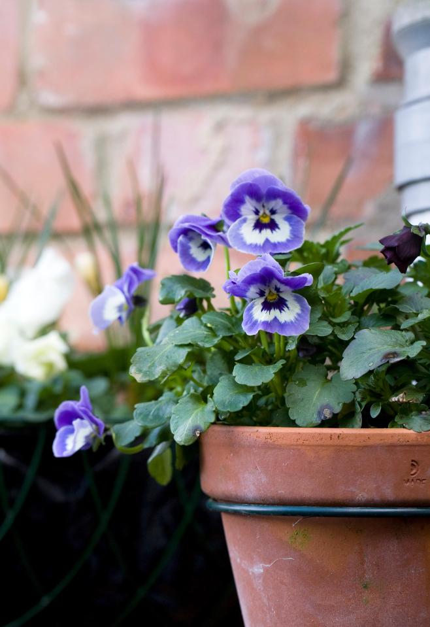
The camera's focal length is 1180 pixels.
Question: Let me know the depth of the small violet flower near (x=270, y=297). Measure in cm. Digits only.
Answer: 48.0

Question: The purple pansy petal near (x=266, y=235) to the spot at pixel (x=242, y=493), how far? Measure in cm. Digits only.
Answer: 10.8

Question: Does the purple pansy petal near (x=266, y=235) sit beyond the 100 cm mark from the camera? (Y/N)
Answer: N

Question: Out of the spot at pixel (x=242, y=493) and the red brick near (x=192, y=157), which one is the farther away?
Answer: red brick near (x=192, y=157)

Question: Given the green leaf near (x=376, y=350) and the spot at pixel (x=372, y=19), return the one farther from the camera.
Answer: spot at pixel (x=372, y=19)

Question: What depth would a depth sensor at the camera report for the flower stem near (x=227, y=273)? Measure in cm. Digits only.
Answer: 50.6

